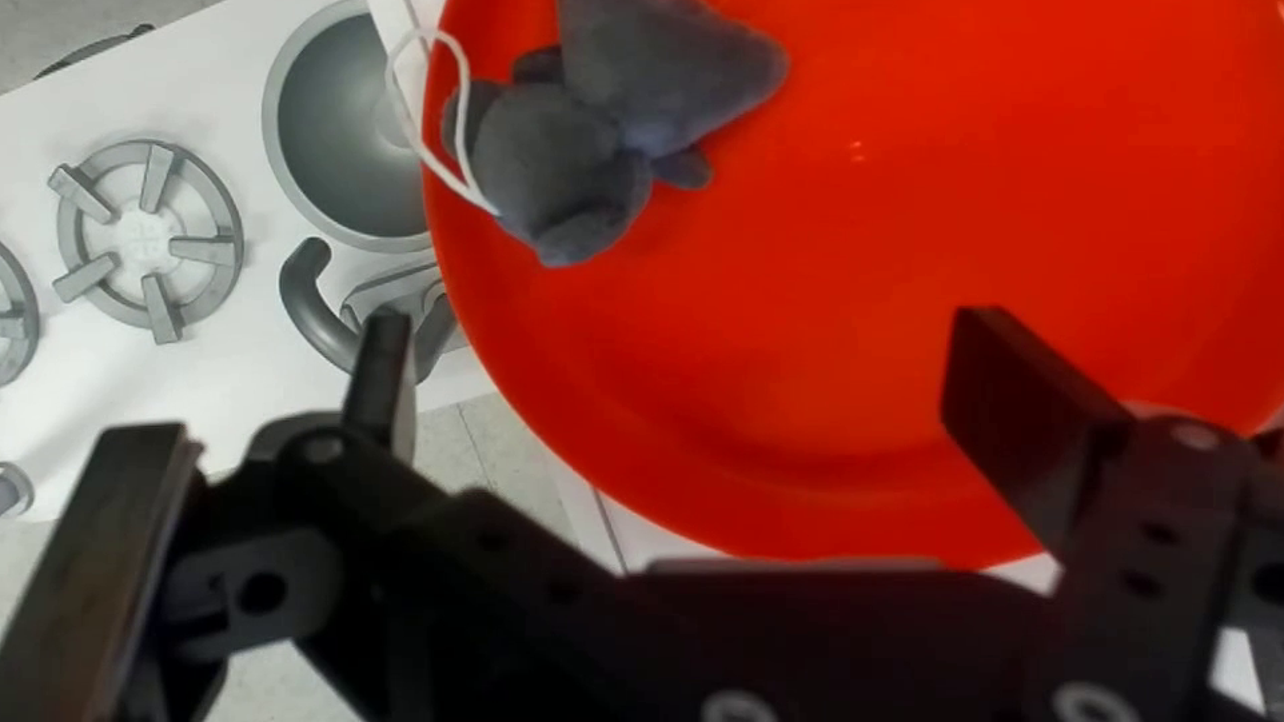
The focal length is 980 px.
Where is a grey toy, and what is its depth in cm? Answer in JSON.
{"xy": [660, 70], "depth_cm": 19.1}
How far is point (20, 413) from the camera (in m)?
0.715
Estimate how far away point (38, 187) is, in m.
0.666
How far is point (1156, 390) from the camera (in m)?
0.201
